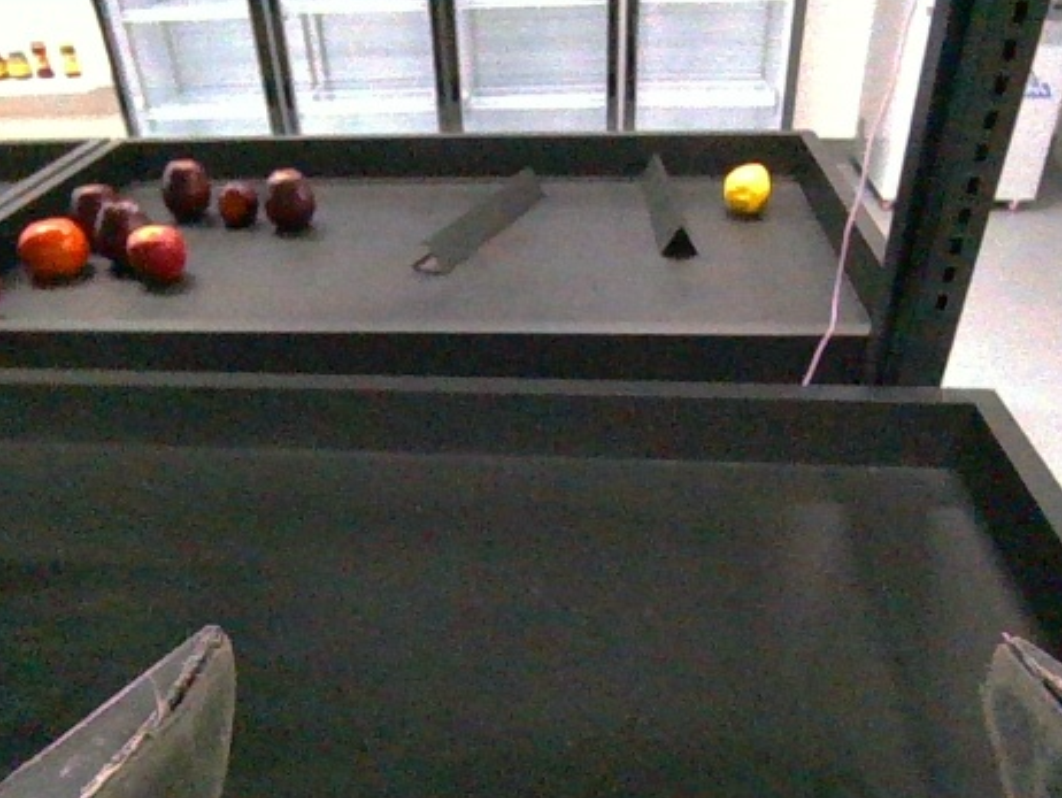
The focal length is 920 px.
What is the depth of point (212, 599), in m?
0.708
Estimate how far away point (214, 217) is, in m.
1.417
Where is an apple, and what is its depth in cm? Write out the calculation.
Position in the image: (157, 244)
Edges: (127, 254), (187, 254)
Apparent size = 187 − 127 = 60 px
Physical size ≈ 7.6 cm
Distance from the camera = focal length × physical size / apparent size = 920 × 7.6 / 60 = 116.5 cm
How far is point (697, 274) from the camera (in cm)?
119.2
